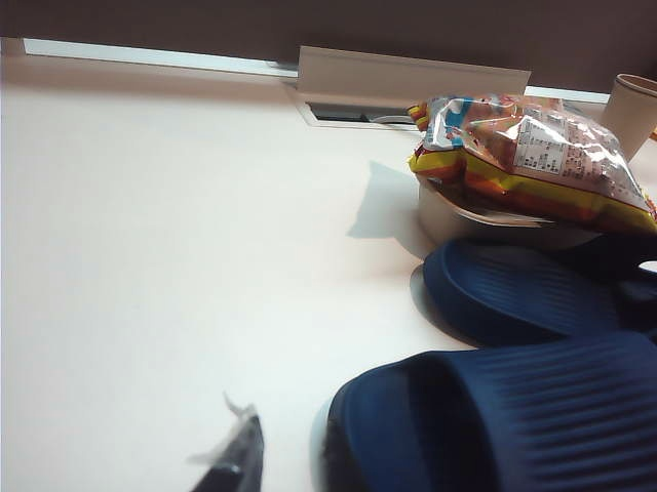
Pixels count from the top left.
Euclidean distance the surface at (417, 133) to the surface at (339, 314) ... 34.5 centimetres
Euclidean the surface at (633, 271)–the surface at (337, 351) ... 23.2 centimetres
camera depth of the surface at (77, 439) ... 20.0 centimetres
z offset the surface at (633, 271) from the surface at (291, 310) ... 5.4 centimetres
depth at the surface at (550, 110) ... 34.8 centimetres
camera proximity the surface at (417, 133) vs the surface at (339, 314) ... the surface at (339, 314)
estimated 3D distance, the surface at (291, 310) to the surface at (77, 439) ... 12.7 centimetres
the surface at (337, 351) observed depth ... 26.8 centimetres
